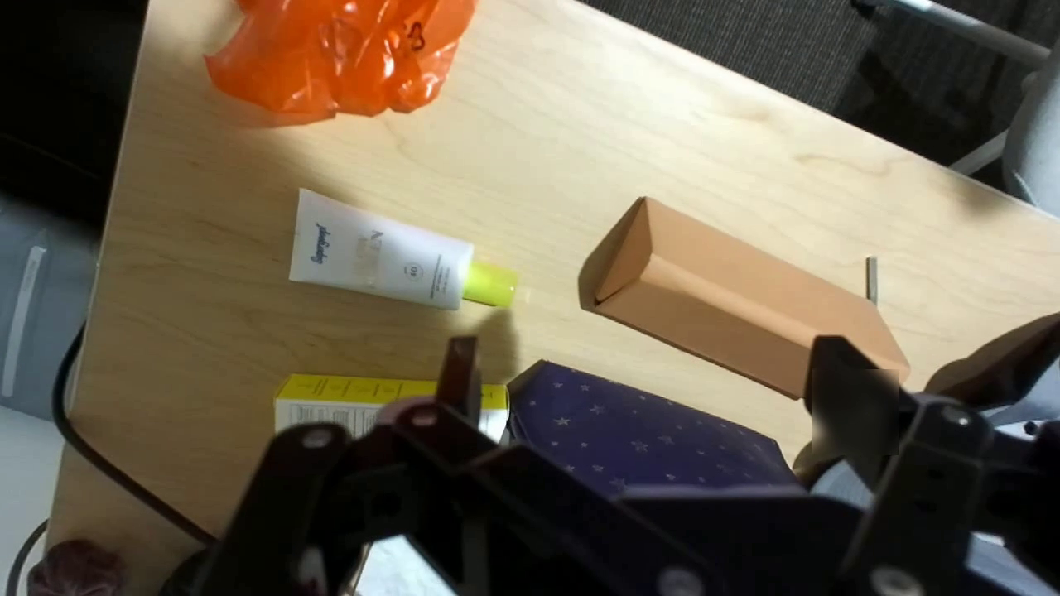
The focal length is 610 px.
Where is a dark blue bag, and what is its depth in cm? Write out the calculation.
Position in the image: (638, 426)
Edges: (511, 406), (761, 485)
Span in the image = √((761 − 511)² + (485 − 406)²) = 262 px
True span ≈ 14.3 cm
Distance = focal length × true span ÷ span in the image = 610 × 14.3 ÷ 262 = 33.3 cm
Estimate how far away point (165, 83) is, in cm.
31.5
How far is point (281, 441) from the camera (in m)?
0.106
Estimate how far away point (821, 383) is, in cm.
15.3
